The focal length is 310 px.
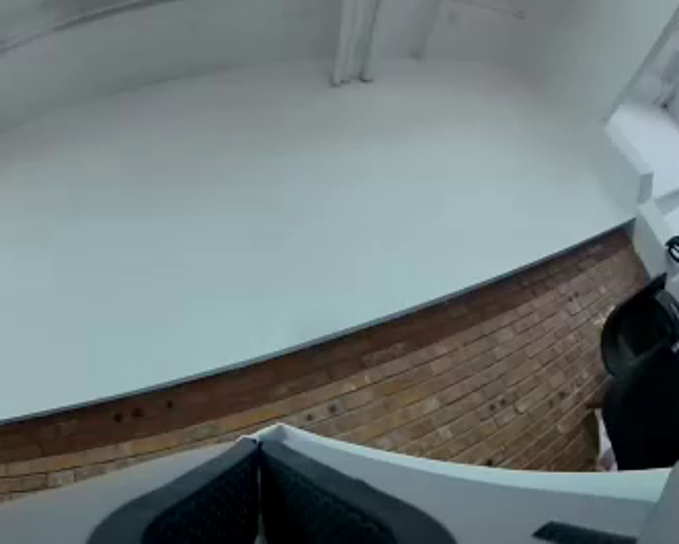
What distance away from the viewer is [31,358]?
65.4 cm

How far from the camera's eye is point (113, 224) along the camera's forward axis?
93.2 cm

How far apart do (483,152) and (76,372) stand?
2.052m

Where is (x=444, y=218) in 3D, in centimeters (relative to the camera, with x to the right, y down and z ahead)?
(43.9, -22.1, 132.1)

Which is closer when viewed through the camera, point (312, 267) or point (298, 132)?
point (312, 267)

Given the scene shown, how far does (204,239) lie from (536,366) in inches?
57.58

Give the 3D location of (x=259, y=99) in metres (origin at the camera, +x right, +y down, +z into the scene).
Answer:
(-0.363, -0.878, 1.426)

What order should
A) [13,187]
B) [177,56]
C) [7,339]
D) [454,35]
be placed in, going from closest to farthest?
1. [7,339]
2. [13,187]
3. [177,56]
4. [454,35]

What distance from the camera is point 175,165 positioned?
1.120 meters

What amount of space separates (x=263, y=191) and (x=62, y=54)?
48.63 inches

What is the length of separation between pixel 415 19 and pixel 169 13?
4.838 feet

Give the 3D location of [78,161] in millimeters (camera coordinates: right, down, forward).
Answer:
(-1111, -525, 1018)

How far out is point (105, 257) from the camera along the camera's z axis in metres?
0.872

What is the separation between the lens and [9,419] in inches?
21.95

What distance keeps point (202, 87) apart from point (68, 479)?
1870 mm

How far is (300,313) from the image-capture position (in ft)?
3.211

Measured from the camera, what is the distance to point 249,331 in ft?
2.977

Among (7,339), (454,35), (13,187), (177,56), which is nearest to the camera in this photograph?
(7,339)

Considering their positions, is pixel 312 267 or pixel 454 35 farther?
pixel 454 35

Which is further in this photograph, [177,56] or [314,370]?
[177,56]

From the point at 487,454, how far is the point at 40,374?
5.230 ft

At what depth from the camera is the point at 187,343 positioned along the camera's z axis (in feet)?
2.744

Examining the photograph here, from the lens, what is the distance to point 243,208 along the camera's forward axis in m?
1.100
